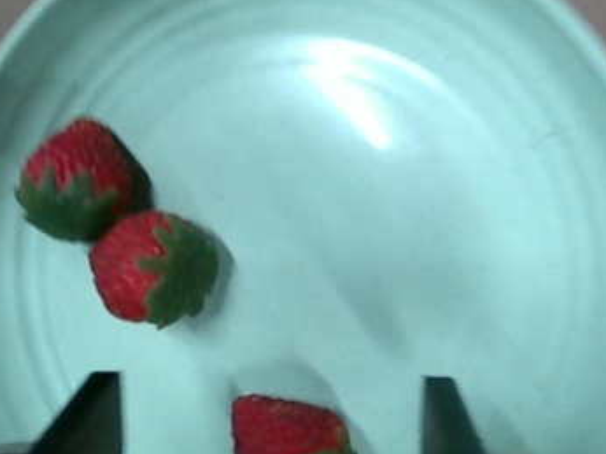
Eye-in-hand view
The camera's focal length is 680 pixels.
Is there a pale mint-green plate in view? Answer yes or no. yes
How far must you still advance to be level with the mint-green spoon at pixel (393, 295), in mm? This image doesn't seem to have a mint-green spoon in it.
